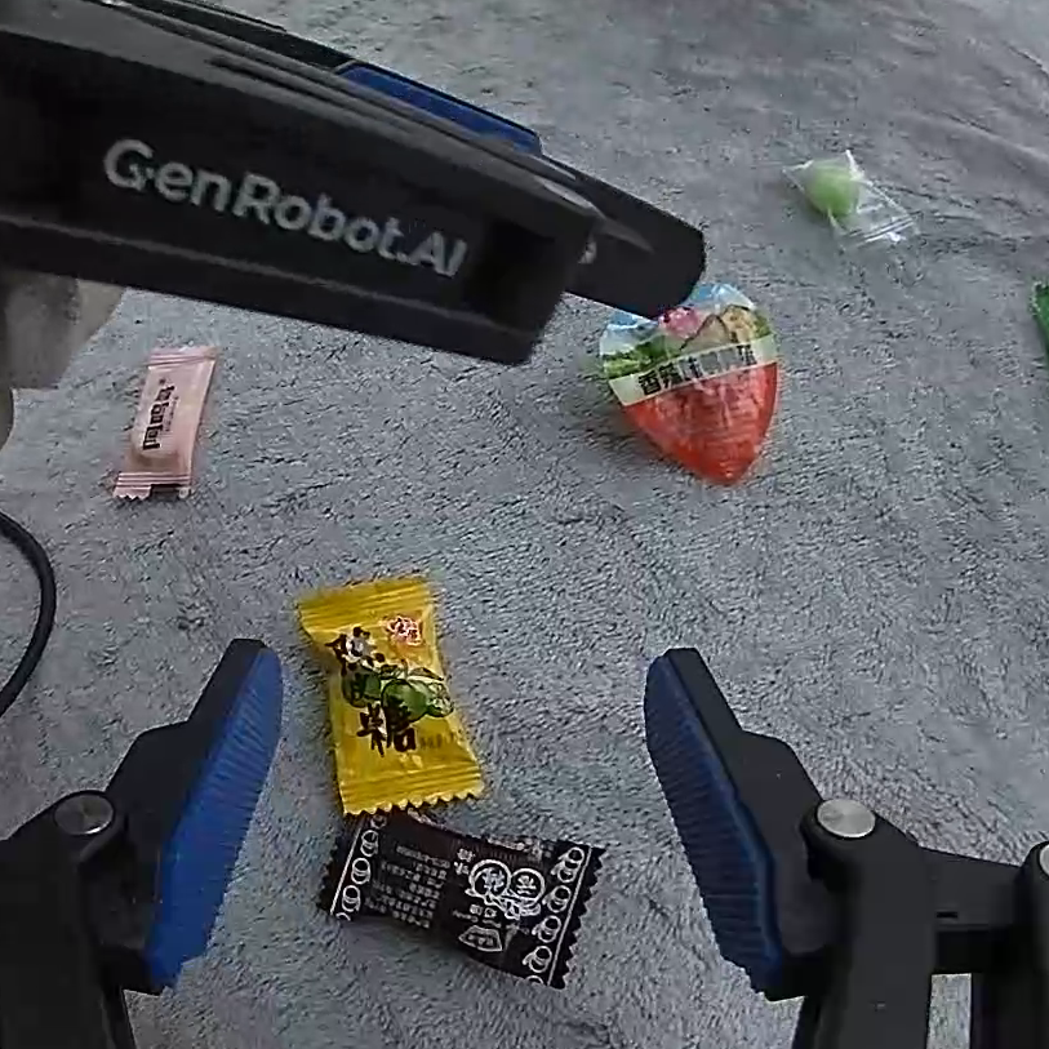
For a 0.01 m opening, is the yellow candy packet at <398, 736> narrow enough?
no

Quick one: depth of the yellow candy packet at <398, 736>, in m? Tell me briefly.
Roughly 0.149 m from the viewpoint.

Camera distance of the pink stick packet at <176, 381>, in m? Tell me briefly.
The depth is 0.211 m.

I want to know how far the yellow candy packet at <398, 736> is from the pink stick packet at <176, 381>. Report lengths in m. Tell me briefly.
My estimate is 0.118 m.

